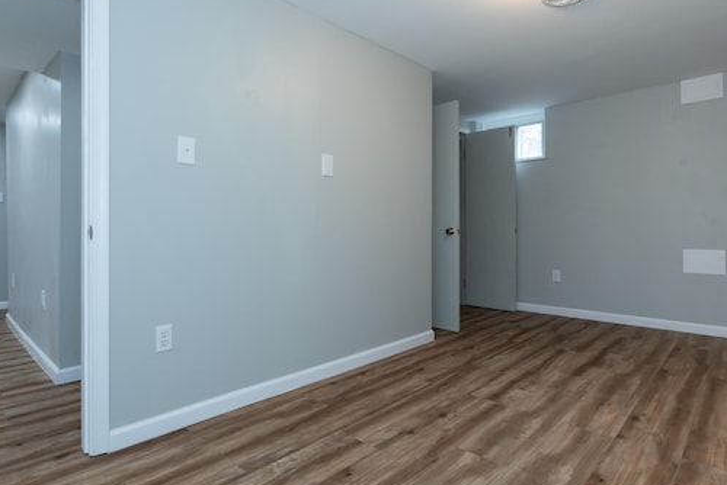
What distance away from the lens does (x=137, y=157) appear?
1.81m

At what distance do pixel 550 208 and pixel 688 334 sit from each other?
1688mm

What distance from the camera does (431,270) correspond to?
355cm

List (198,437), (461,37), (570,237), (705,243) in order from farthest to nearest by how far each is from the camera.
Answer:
(570,237) → (705,243) → (461,37) → (198,437)

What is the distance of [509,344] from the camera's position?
133 inches

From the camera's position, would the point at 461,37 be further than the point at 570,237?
No

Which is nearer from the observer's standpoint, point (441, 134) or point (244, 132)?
point (244, 132)

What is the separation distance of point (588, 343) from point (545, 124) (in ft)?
8.03

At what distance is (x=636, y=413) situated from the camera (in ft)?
7.02

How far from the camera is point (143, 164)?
5.98 feet

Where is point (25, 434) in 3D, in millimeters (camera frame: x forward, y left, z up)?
(1945, 1539, -873)

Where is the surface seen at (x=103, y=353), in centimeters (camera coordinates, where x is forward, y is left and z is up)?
(174, 107, -46)

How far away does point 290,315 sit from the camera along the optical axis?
2441 millimetres

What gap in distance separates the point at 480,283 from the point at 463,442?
333 cm

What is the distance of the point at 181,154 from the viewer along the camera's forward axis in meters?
1.94

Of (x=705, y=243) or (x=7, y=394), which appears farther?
(x=705, y=243)

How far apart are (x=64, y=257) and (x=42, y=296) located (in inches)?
22.0

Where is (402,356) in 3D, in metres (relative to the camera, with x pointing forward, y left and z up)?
(3.09, -0.29, -0.83)

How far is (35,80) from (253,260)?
2.45 metres

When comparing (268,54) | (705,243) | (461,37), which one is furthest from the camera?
(705,243)

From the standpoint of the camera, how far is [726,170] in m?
3.50

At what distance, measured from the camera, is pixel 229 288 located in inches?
84.7

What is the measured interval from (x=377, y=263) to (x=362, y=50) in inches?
58.9
